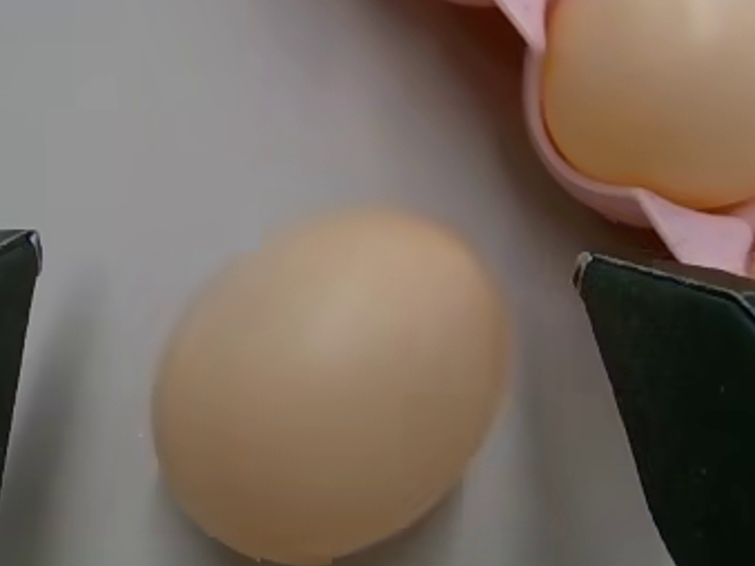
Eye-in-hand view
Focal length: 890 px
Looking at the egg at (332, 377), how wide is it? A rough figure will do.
Roughly 0.04 m
